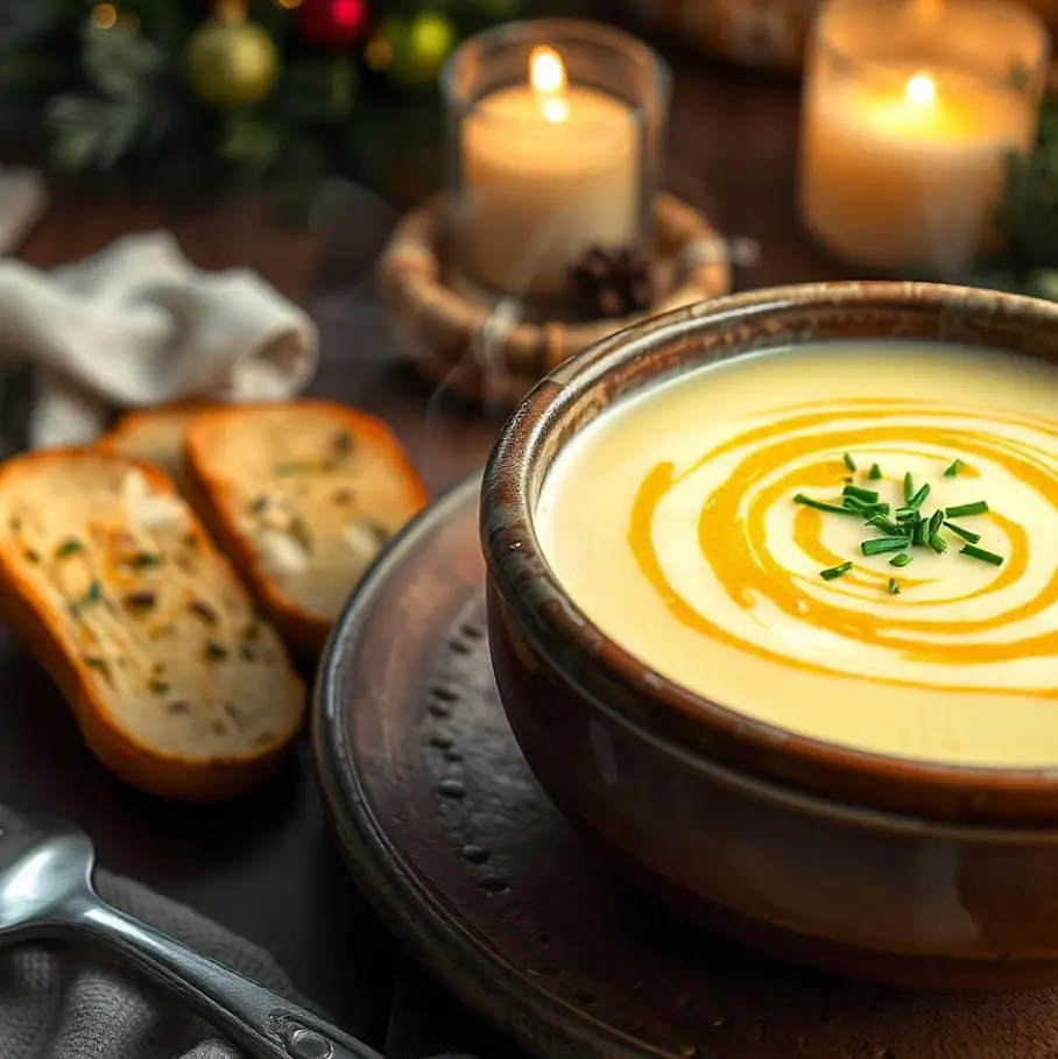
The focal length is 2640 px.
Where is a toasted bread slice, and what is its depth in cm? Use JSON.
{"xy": [300, 503], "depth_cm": 80.2}
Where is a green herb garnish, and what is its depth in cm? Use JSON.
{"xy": [901, 523], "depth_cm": 64.4}
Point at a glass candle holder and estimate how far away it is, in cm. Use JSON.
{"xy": [549, 152], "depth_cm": 92.3}
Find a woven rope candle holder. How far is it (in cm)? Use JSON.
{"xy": [501, 327], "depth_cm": 86.2}
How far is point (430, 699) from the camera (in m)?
0.693
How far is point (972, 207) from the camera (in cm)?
94.0
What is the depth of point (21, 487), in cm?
78.8
